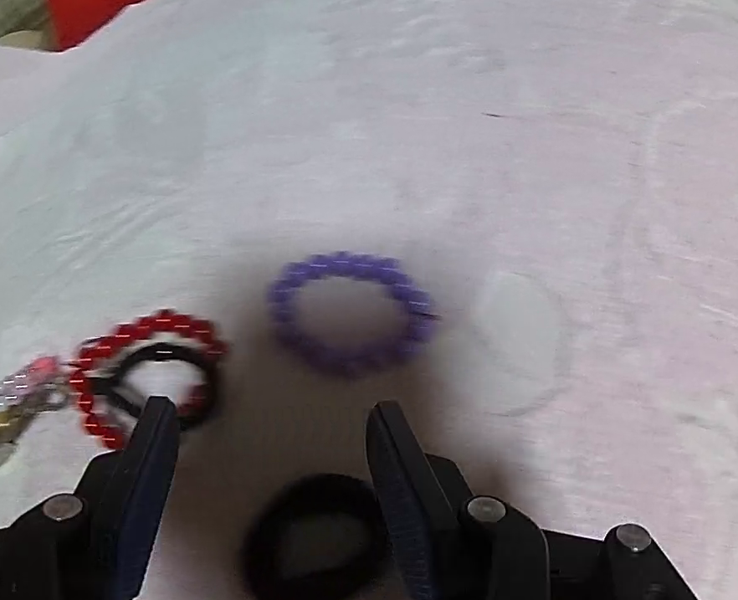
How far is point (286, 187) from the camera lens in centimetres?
22.7

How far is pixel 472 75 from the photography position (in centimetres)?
22.9

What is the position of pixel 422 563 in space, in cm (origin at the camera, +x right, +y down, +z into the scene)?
(1.1, 4.6, 8.2)

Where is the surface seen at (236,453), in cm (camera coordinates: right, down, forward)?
(-4.5, 5.5, 17.1)

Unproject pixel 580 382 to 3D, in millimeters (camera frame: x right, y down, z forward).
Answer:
(68, 26, 153)

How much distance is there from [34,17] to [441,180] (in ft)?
3.23

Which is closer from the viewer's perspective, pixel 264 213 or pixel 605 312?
pixel 605 312

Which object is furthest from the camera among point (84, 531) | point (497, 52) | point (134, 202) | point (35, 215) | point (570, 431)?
point (35, 215)

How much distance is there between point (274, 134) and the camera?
9.78 inches

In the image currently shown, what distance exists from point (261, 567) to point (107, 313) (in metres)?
0.14

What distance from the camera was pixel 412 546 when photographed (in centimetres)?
8.9

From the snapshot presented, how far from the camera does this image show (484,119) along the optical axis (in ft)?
0.70

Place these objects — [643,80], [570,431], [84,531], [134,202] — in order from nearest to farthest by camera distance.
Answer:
[84,531] → [570,431] → [643,80] → [134,202]

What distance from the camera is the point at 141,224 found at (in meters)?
0.24

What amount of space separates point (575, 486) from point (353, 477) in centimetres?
7.0

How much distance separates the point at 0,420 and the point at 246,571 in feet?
0.49

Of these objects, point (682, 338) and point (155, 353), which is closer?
point (682, 338)

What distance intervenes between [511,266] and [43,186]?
0.32 meters

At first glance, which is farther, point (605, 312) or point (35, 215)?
point (35, 215)

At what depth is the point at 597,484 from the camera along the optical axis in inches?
5.37

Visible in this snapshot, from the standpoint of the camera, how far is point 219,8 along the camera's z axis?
14.14 inches

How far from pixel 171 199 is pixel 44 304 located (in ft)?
0.30

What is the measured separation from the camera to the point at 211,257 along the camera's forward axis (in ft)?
0.72
